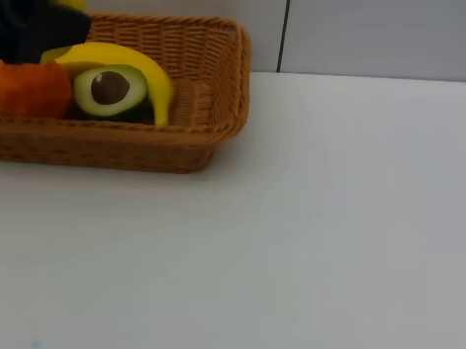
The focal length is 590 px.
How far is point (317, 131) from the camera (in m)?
0.61
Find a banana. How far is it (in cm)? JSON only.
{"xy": [86, 56], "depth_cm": 60.3}
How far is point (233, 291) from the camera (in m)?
0.47
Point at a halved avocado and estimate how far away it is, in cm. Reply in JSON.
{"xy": [110, 93], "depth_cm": 55.7}
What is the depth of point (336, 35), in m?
0.64
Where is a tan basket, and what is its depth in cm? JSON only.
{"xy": [203, 51], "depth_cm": 63.3}
